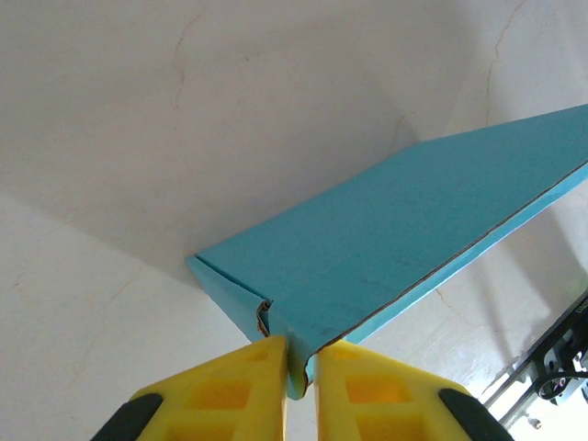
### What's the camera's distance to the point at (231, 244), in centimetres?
Approx. 20.7 cm

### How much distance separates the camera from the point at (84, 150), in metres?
Approx. 0.195 m

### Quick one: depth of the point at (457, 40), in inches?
Approx. 12.2 in

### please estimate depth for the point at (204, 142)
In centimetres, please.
Approx. 22.1 cm

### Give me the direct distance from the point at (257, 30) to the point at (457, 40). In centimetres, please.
Approx. 18.4 cm

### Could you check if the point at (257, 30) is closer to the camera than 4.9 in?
No

